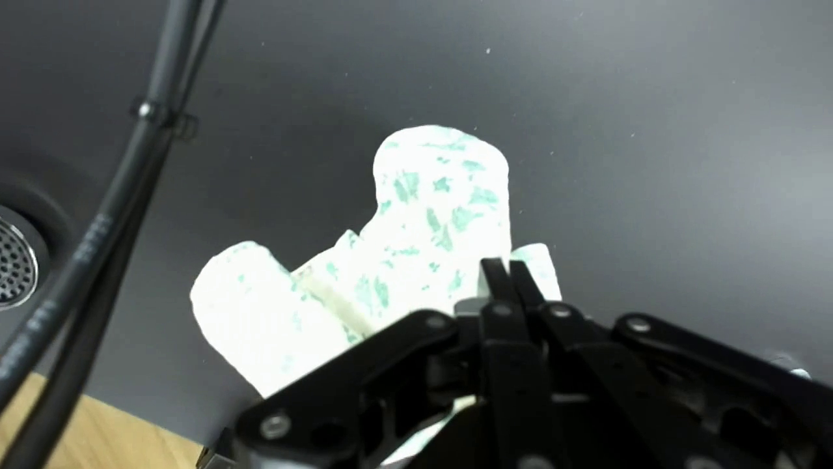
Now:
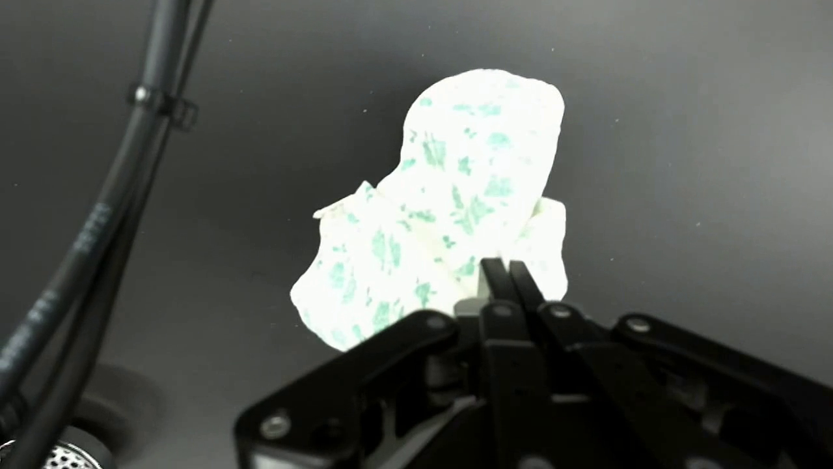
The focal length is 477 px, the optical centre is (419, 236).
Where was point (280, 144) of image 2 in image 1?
out of view
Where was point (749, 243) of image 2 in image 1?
[669, 166]
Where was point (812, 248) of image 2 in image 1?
[721, 183]
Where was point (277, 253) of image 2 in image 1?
[242, 79]
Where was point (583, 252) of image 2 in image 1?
[525, 142]
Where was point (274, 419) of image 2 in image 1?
on the gripper
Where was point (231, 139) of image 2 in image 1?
out of view
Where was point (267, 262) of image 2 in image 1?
[231, 86]
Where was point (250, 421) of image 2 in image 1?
on the gripper
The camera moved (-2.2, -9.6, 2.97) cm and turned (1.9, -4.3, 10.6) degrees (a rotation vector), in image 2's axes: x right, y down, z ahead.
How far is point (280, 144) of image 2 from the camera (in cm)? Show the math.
Match in image 1: out of view, so can't triangulate
Estimated depth ~ 32.3 cm
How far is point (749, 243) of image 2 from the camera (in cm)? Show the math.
Match in image 1: (669, 166)
Lens distortion: small
Without the rotation = (669, 166) rotated by (-1.9, 4.3, -10.6) degrees = (698, 130)
Parallax in y = 130 - 243 = -113 px
Pixels from centre = 130 - 236 = -106 px
Depth = (focal length * move down - pixels from centre * move ahead) / parallax = (477 * (-9.6) - (-106) * 2.97) / (-113) = (-4579.2 - (-314.82)) / (-113) = -4264.38 / (-113) = 37.7 cm
